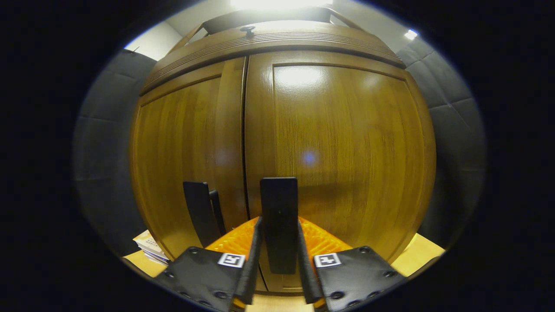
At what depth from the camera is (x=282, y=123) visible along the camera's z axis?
14.4 centimetres

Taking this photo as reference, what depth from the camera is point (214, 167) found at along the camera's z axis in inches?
5.96

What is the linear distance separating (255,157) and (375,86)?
19.9 cm

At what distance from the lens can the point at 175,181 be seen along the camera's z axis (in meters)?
0.156

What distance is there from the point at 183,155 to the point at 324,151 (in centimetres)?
17.6

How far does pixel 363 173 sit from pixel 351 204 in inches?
1.71

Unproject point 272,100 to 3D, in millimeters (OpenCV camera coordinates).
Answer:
(-8, -75, 144)

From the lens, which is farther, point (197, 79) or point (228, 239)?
point (197, 79)

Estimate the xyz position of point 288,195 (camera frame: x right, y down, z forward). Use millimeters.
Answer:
(8, 35, 116)

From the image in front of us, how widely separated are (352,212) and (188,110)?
0.262 metres

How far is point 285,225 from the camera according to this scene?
0.376ft

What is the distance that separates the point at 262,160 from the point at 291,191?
0.050 meters

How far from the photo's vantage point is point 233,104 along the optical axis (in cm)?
14.9

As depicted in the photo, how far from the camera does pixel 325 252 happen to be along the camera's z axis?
2.82 inches

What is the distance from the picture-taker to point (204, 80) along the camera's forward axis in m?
0.151

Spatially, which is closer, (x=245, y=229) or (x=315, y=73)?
(x=245, y=229)

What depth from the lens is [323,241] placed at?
8.6 centimetres

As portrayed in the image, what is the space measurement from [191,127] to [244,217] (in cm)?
14.6

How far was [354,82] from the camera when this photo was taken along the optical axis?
0.137 m

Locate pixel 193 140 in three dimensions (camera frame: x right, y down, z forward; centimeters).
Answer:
(-11.0, -2.8, 15.3)

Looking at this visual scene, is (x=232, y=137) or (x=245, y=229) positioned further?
(x=232, y=137)
